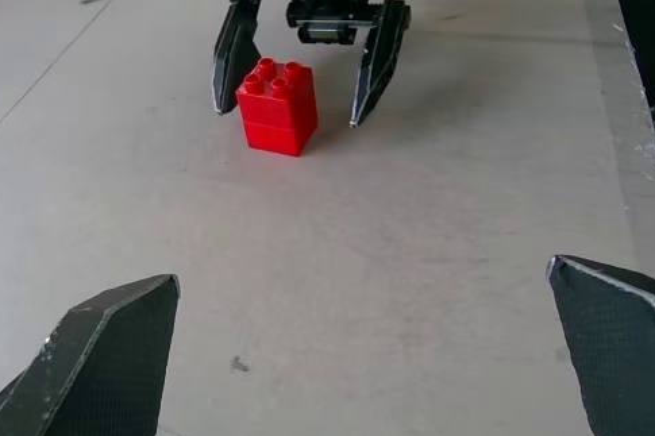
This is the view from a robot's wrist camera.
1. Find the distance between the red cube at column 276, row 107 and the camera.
27.6 centimetres
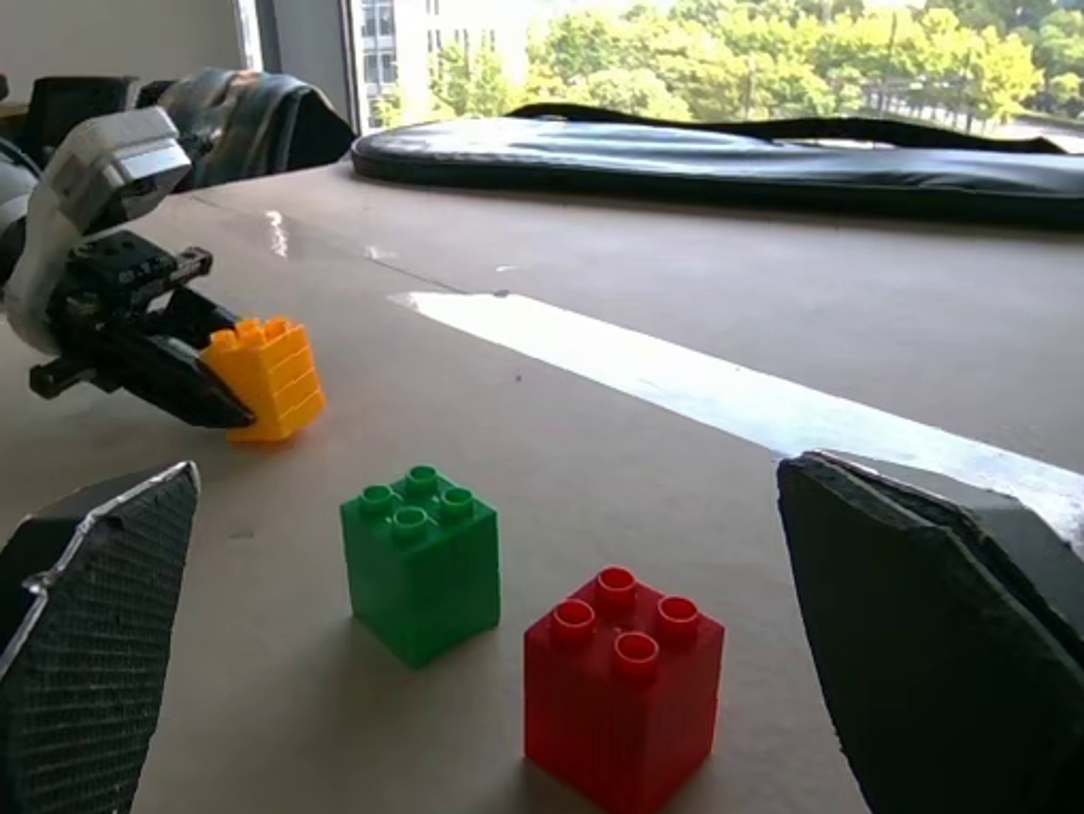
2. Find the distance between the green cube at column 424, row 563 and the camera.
21.3 centimetres
